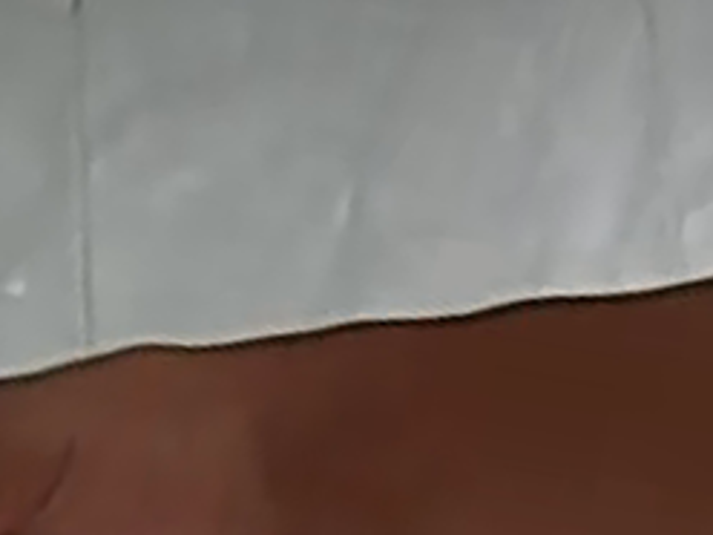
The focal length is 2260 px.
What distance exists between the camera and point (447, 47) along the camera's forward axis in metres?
1.55

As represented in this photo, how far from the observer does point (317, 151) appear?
4.970ft

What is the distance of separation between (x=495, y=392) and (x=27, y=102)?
3.752 ft

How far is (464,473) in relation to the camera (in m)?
0.46

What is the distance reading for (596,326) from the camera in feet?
1.54

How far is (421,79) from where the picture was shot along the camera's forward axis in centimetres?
154.3

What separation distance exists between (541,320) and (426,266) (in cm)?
104.1

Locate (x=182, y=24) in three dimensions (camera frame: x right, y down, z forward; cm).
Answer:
(-11.8, -16.4, 152.5)

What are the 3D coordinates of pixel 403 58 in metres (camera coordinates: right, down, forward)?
(0.032, -0.142, 1.545)

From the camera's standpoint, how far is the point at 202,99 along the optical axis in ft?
4.97

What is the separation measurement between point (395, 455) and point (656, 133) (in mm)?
1108

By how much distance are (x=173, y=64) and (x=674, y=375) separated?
1080 mm

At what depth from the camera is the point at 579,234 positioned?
152.9 centimetres

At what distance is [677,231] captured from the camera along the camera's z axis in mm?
1529

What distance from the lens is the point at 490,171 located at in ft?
5.03

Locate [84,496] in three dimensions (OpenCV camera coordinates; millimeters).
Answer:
(-53, 44, 438)

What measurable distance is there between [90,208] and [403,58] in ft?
0.79
